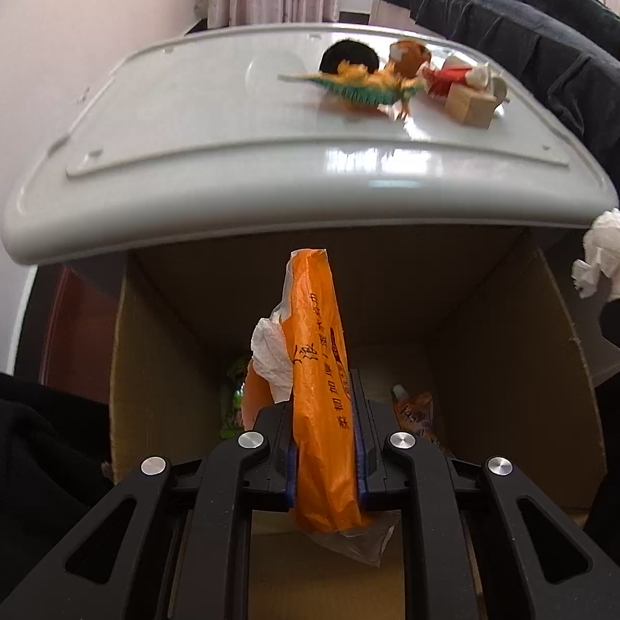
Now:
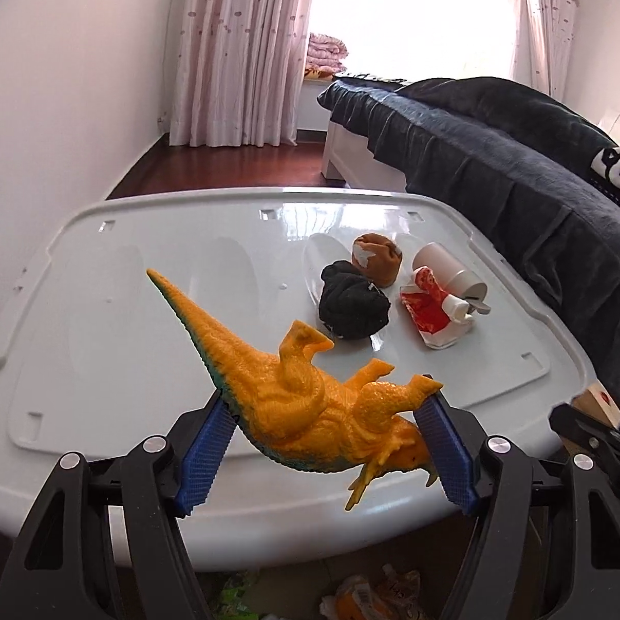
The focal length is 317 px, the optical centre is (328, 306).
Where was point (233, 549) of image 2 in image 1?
[269, 195]
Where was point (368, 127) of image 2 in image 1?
[410, 0]
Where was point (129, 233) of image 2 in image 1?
[189, 54]
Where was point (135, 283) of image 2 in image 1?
[198, 74]
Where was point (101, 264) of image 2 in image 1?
[165, 71]
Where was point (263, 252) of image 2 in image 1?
[311, 54]
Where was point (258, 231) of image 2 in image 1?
[306, 47]
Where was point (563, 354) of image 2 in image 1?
[583, 166]
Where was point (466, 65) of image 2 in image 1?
out of view
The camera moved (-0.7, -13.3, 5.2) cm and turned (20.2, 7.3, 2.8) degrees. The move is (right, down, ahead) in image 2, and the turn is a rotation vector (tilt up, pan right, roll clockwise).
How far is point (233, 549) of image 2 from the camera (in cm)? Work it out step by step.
In image 1: (269, 195)
Lens distortion: too large to triangulate
Estimated depth ≈ 13.0 cm
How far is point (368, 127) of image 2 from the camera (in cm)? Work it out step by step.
In image 1: (410, 0)
Lens distortion: too large to triangulate
Estimated depth ≈ 84.0 cm
